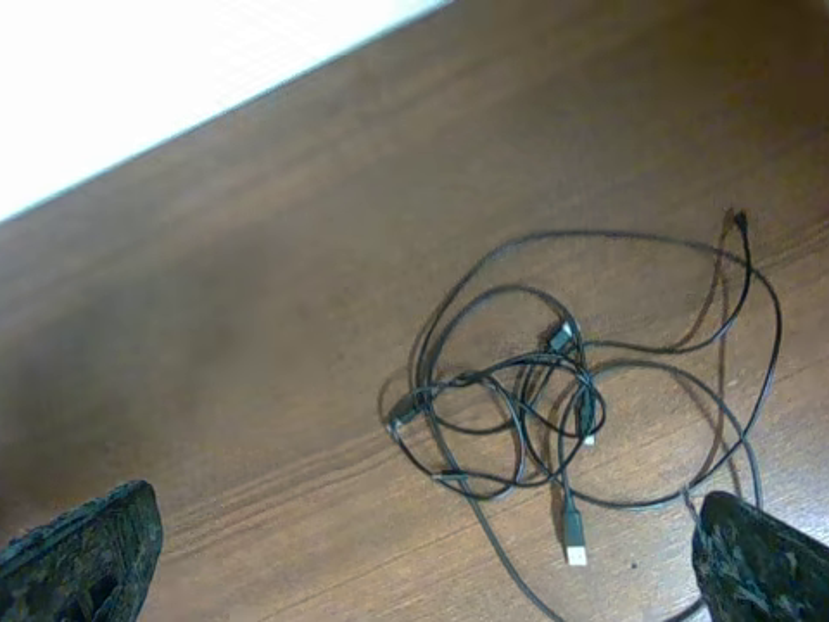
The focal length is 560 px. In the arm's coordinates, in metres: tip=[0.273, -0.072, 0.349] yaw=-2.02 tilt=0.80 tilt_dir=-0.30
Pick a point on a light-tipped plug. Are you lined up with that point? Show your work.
Light-tipped plug: at (574, 552)
Going straight down, the gripper lands at: (507, 520)
Error right in the picture ≈ 0.048 m
Error up in the picture ≈ -0.022 m
Picture right, in the arm's axes = (cos(yaw), sin(yaw)) = (cos(-2.02), sin(-2.02)) = (-0.434, -0.901)
Picture up, in the arm's axes = (-sin(yaw), cos(yaw)) = (0.901, -0.434)
Move = error right * picture right + error up * picture up = 0.048 * (-0.434, -0.901) + (-0.022) * (0.901, -0.434) = (-0.041, -0.034) m
Goal = tip + move = (0.273, -0.072) + (-0.041, -0.034) = (0.232, -0.106) m
Length of the move = sqrt((-0.041)^2 + (-0.034)^2) = 0.053 m
Lined up (within 0.02 m)? 0.053 >= 0.02, so no
